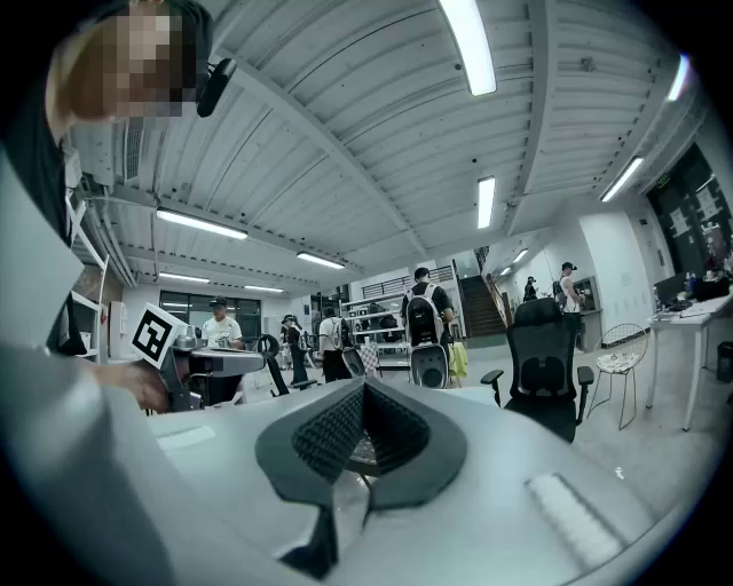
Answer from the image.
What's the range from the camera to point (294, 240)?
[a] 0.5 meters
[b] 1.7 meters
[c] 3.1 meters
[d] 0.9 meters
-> c
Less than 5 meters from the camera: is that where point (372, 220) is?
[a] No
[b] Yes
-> b
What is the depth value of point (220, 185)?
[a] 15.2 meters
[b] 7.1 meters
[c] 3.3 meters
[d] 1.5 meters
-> d
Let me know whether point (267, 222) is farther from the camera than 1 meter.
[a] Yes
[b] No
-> a
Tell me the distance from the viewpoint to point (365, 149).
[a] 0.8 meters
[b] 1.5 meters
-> b
